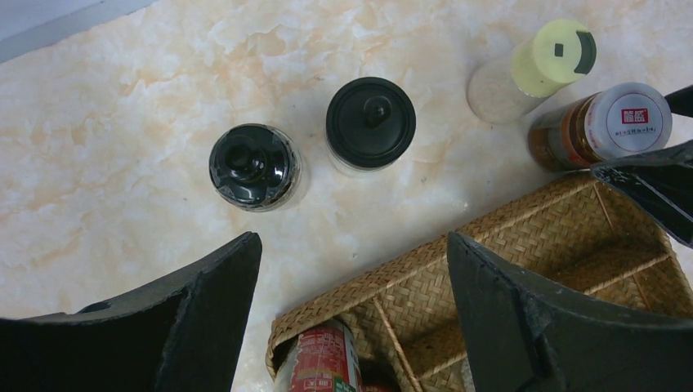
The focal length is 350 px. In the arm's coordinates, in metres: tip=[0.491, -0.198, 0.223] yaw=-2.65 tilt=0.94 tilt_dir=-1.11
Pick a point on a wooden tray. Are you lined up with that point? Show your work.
Wooden tray: pixel (523, 236)
Where the gripper would land if lowered straight down: (343, 230)
Error right in the image ≈ 0.182 m
Error up in the image ≈ -0.007 m
Image right, in the arm's axes = (cos(yaw), sin(yaw)) = (cos(-2.65), sin(-2.65)) = (-0.882, -0.472)
Image up, in the arm's axes = (-sin(yaw), cos(yaw)) = (0.472, -0.882)
Move = error right * image right + error up * image up = 0.182 * (-0.882, -0.472) + (-0.007) * (0.472, -0.882) = (-0.164, -0.080) m
Target = tip + move = (0.491, -0.198) + (-0.164, -0.080) = (0.327, -0.278) m
Distance to move = sqrt((-0.164)^2 + (-0.080)^2) = 0.182 m
Lined up (within 0.02 m)? 0.182 >= 0.02, so no
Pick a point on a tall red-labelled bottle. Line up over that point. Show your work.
Tall red-labelled bottle: pixel (323, 359)
Where the gripper would land if lowered straight down: (343, 230)
Error right in the image ≈ -0.015 m
Error up in the image ≈ -0.084 m
Image right, in the arm's axes = (cos(yaw), sin(yaw)) = (cos(-2.65), sin(-2.65)) = (-0.882, -0.472)
Image up, in the arm's axes = (-sin(yaw), cos(yaw)) = (0.472, -0.882)
Move = error right * image right + error up * image up = -0.015 * (-0.882, -0.472) + (-0.084) * (0.472, -0.882) = (-0.026, 0.081) m
Target = tip + move = (0.491, -0.198) + (-0.026, 0.081) = (0.465, -0.117) m
Distance to move = sqrt((-0.026)^2 + 0.081^2) = 0.085 m
Lined up already (within 0.02 m)? 0.085 >= 0.02, so no
